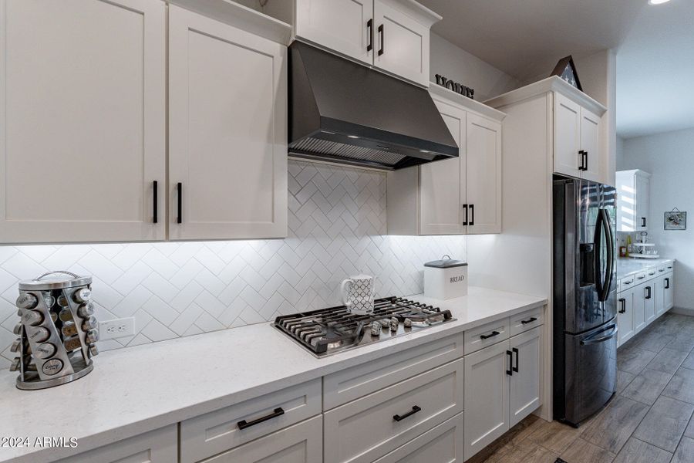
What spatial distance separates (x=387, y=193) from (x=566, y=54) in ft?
7.04

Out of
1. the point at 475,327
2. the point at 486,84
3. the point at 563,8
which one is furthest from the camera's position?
the point at 486,84

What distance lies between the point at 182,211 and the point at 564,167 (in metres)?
2.52

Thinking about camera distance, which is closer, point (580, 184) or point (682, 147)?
point (580, 184)

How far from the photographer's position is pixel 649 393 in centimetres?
280

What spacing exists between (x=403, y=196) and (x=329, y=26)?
1.04 meters

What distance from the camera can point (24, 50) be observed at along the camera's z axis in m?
0.97

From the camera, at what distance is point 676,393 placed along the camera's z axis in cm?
279

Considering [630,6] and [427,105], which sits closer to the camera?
[427,105]

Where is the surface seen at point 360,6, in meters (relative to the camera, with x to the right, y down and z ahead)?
(0.07, -1.10, 1.62)

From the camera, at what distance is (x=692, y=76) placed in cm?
338

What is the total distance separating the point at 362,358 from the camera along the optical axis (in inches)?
51.8

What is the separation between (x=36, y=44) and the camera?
987mm

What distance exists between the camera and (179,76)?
1206 millimetres

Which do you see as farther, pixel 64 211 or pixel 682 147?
pixel 682 147

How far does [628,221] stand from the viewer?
514 centimetres

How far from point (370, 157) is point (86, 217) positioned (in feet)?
4.47

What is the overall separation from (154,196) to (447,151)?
1.35 m

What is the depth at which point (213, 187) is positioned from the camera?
4.21 feet

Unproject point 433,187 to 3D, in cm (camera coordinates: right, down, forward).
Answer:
(55, -28, 209)

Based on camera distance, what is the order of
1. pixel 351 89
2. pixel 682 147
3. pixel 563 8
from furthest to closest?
pixel 682 147 → pixel 563 8 → pixel 351 89

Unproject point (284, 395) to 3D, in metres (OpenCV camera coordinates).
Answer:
(-0.21, 0.57, 1.14)

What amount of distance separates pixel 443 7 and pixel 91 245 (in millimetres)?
2472
